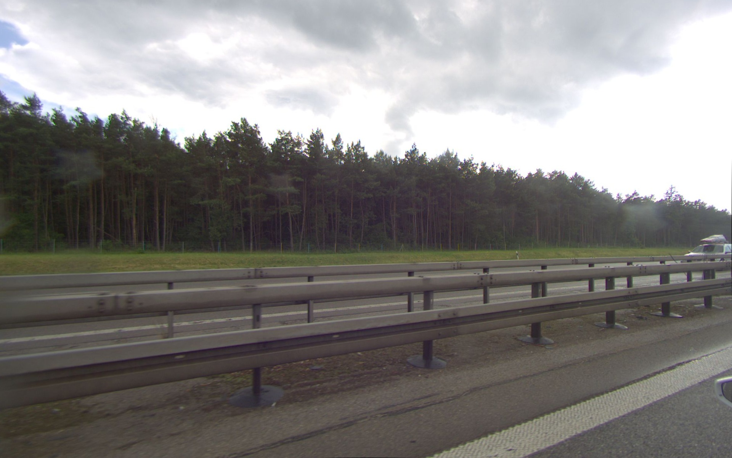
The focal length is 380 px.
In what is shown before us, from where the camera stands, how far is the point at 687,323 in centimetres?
650

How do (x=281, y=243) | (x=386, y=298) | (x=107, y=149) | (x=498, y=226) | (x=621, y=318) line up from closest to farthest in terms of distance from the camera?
(x=386, y=298) < (x=621, y=318) < (x=107, y=149) < (x=281, y=243) < (x=498, y=226)

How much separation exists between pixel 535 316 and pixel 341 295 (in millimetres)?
2810

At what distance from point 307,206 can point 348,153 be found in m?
9.89

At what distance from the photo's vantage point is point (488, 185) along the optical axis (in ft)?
201

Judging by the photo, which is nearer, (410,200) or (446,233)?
(410,200)

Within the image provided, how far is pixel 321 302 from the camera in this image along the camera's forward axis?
144 inches

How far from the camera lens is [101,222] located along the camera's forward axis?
39.3 m

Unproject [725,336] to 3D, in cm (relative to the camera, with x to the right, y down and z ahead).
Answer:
(536, 152, 564)

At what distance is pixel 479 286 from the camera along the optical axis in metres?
4.74

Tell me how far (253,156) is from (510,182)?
43.5 meters

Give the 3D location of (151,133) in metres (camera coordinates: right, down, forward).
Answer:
(-22.73, -9.86, 39.37)

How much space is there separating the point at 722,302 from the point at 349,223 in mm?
42502

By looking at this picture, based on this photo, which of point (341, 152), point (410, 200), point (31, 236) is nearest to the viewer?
point (31, 236)

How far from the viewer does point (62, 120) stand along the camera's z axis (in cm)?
3653

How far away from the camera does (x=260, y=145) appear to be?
47329mm

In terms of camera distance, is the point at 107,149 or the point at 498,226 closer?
the point at 107,149

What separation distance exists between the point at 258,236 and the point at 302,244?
596 cm

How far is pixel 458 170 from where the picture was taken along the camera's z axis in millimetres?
61587

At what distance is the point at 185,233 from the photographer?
45418 millimetres

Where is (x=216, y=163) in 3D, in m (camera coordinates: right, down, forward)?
(-17.27, -7.41, 42.49)

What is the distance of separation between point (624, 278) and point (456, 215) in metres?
50.8

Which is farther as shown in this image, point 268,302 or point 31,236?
point 31,236
